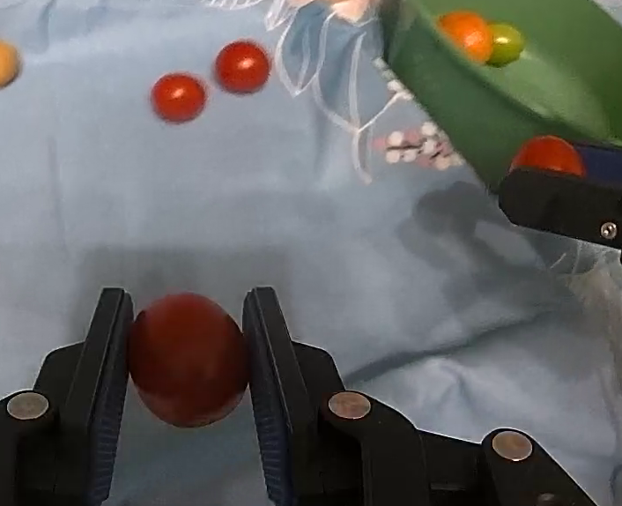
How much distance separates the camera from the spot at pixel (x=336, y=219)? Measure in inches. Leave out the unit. 10.6
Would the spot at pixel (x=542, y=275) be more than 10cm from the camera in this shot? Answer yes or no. yes
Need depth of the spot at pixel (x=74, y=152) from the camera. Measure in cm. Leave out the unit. 25.0
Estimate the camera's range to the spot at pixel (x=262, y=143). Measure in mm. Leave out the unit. 286
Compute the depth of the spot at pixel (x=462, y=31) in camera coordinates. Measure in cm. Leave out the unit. 34.2
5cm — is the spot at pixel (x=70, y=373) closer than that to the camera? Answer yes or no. no
